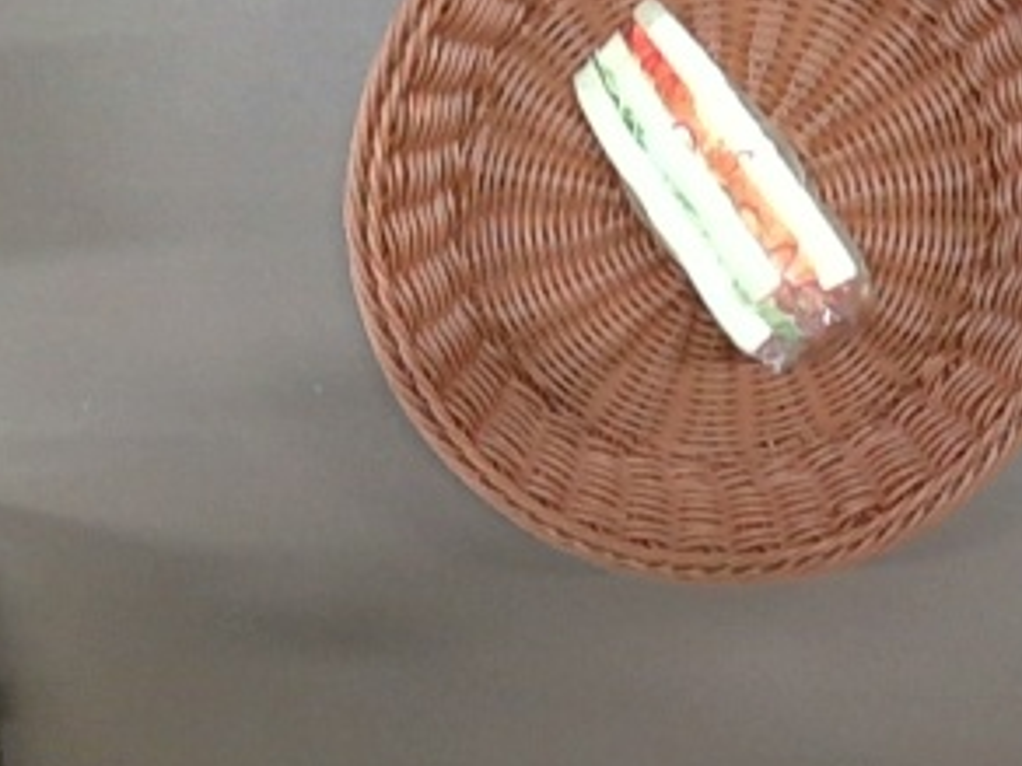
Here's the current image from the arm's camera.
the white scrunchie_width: Not in view
